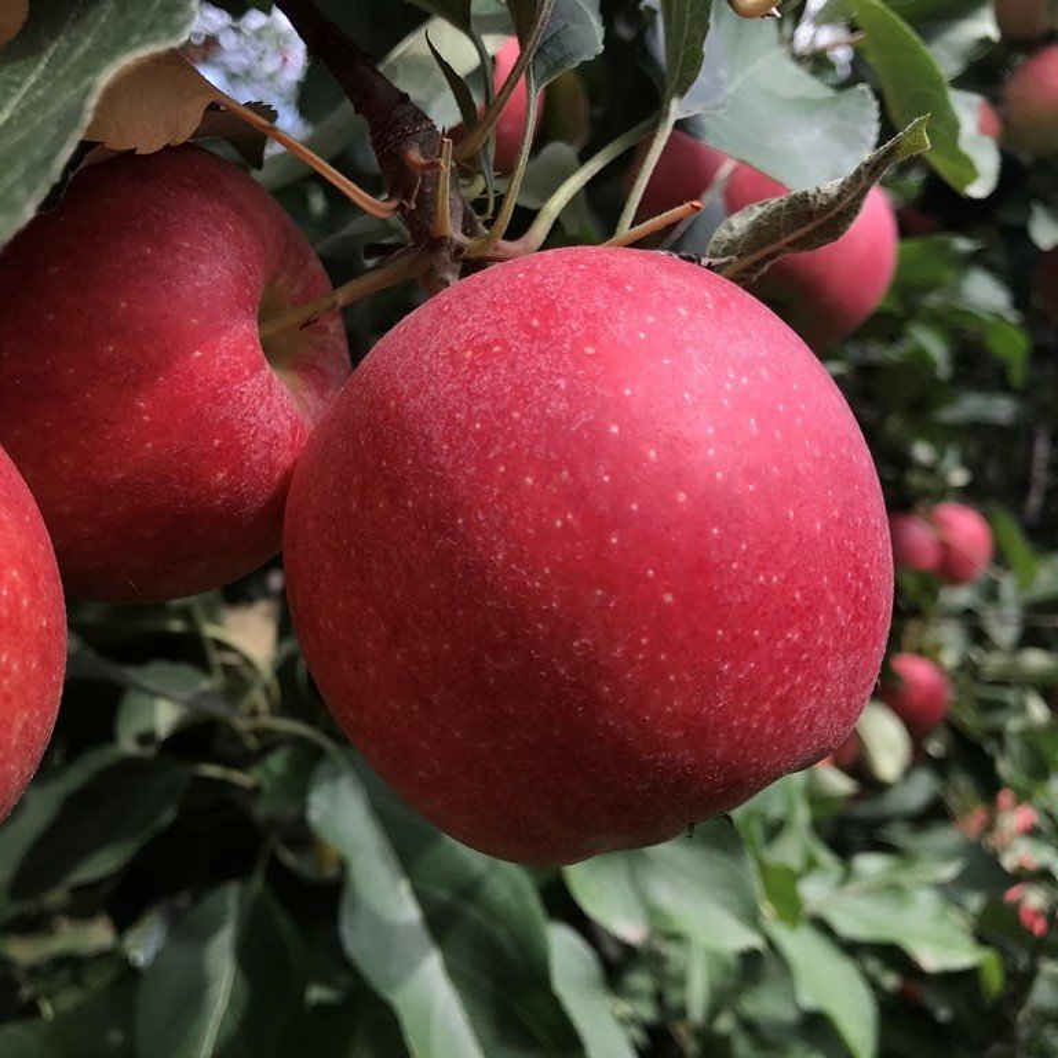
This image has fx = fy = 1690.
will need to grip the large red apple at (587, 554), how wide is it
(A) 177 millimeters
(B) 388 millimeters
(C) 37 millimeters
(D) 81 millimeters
(D) 81 millimeters
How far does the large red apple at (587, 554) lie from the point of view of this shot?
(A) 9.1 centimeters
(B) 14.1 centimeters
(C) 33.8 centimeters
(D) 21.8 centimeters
(D) 21.8 centimeters
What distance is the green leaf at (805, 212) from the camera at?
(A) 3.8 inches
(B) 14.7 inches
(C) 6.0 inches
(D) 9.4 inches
(D) 9.4 inches
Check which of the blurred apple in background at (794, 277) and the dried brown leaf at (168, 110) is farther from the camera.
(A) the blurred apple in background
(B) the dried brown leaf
(A) the blurred apple in background
